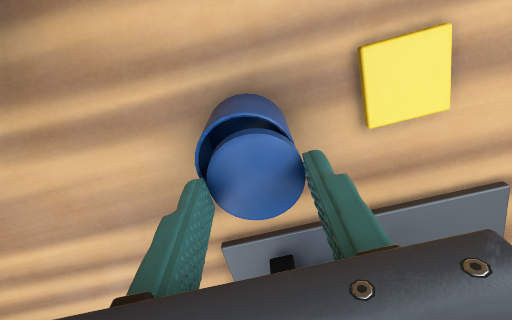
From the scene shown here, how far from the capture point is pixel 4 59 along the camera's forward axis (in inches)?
6.84

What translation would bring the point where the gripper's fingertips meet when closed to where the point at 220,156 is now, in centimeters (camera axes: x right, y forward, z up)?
(-1.8, -0.9, 1.3)

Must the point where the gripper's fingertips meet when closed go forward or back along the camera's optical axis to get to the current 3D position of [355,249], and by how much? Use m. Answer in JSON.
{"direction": "back", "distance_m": 0.073}

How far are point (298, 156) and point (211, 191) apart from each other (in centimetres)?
4.9

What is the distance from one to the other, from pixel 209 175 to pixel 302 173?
48 millimetres

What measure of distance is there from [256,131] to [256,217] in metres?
0.049

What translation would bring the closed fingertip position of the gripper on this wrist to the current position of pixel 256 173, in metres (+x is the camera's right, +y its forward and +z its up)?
(0.000, -0.005, 0.004)

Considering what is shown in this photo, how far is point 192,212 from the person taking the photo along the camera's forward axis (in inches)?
4.81

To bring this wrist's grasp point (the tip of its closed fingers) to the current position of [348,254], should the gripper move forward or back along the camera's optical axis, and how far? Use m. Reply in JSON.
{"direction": "back", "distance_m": 0.072}

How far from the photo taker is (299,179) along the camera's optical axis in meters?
0.149

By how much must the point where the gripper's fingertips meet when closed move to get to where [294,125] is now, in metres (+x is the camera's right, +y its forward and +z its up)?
(0.026, 0.041, 0.035)

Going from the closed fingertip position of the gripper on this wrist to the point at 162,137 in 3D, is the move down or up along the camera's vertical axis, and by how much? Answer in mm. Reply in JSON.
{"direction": "up", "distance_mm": 27}

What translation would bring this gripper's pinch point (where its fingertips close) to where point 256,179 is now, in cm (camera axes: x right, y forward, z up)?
(0.0, -0.4, 0.1)

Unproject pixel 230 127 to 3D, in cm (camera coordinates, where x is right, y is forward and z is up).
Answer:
(-1.7, 19.1, 2.2)

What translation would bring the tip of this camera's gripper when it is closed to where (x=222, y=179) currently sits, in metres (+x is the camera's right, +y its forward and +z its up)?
(-0.018, -0.004, 0.001)

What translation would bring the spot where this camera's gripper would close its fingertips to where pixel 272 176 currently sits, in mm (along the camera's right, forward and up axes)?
(8, -4, 3)

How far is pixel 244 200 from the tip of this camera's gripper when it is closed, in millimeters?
12

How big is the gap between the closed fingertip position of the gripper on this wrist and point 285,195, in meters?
0.017

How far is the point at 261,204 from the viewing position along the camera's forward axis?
15.5 centimetres

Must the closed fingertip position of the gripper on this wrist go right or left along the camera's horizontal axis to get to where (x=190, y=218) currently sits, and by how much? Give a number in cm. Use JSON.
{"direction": "left", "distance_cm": 2.7}
